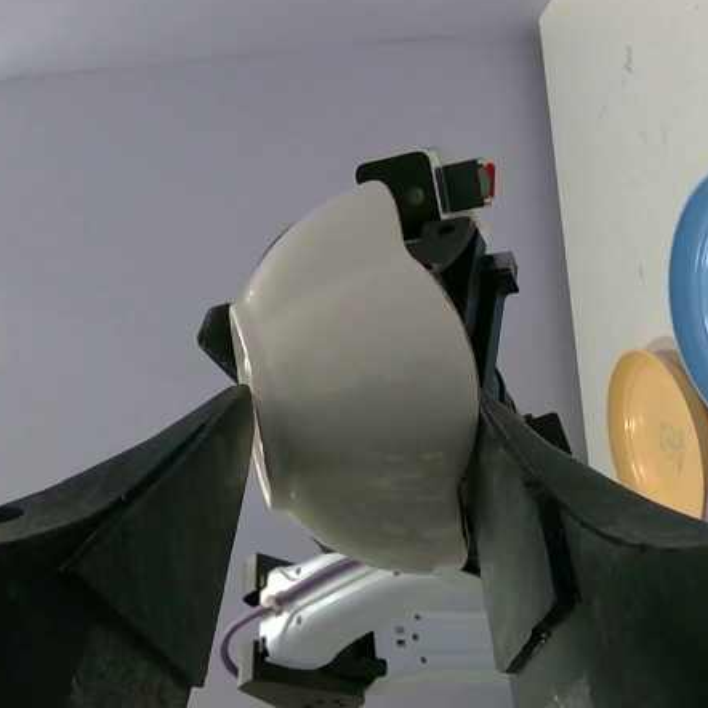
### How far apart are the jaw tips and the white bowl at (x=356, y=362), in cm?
2.3cm

